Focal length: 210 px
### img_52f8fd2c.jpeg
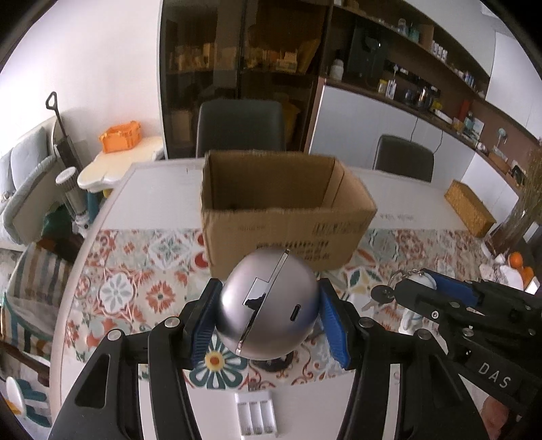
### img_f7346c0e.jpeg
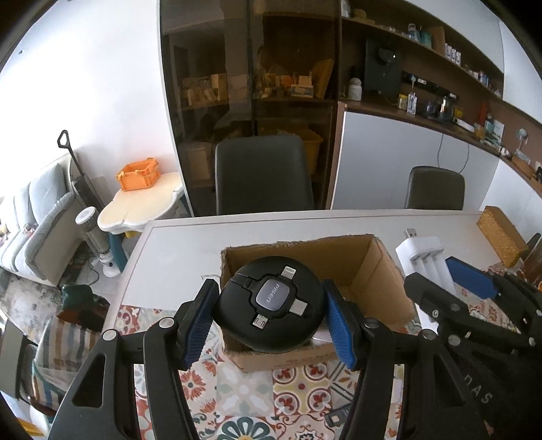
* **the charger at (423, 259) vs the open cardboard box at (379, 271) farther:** the open cardboard box
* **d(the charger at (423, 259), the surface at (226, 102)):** 104.3 cm
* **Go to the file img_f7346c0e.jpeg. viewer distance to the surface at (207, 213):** 131.7 cm
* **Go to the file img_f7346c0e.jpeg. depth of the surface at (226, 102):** 87.1 cm
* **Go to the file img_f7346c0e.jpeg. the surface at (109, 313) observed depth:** 34.0 cm
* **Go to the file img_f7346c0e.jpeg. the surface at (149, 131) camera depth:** 118.0 cm
